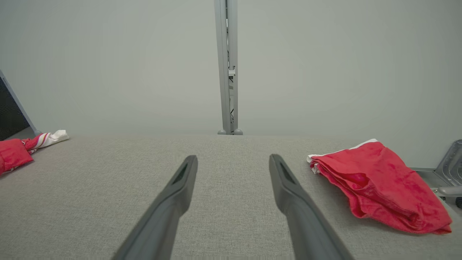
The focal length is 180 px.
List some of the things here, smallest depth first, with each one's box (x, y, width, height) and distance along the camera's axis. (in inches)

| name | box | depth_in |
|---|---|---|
| red folded cloth | [307, 139, 145, 95] | 10.0 |
| grey metal post | [227, 0, 16, 135] | 23.9 |
| grey metal post | [214, 0, 18, 134] | 25.6 |

